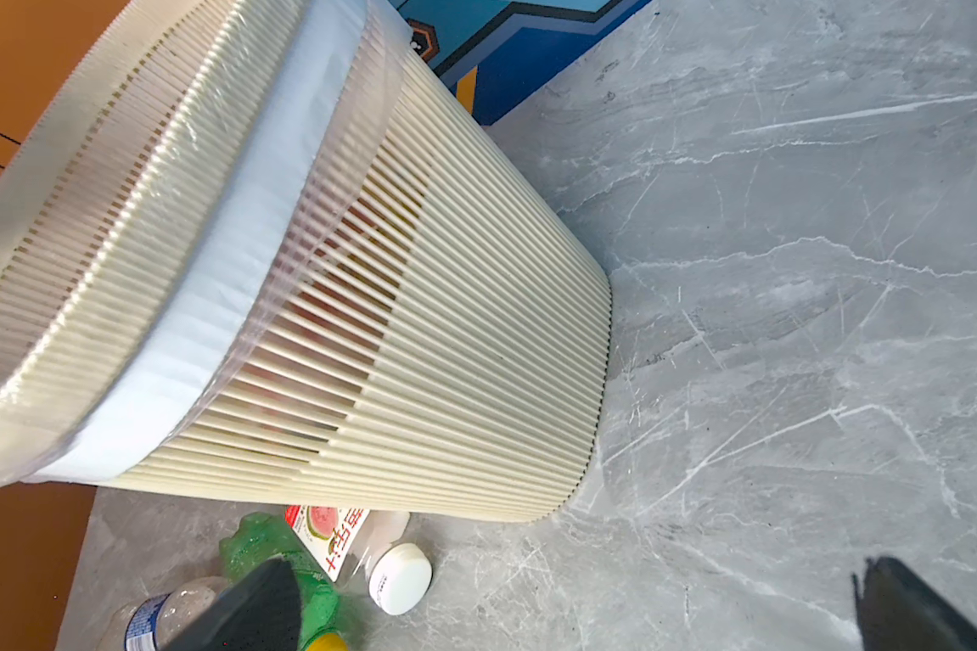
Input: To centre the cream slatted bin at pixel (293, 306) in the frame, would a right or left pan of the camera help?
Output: left
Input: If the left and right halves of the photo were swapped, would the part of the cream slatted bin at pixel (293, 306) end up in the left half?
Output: no
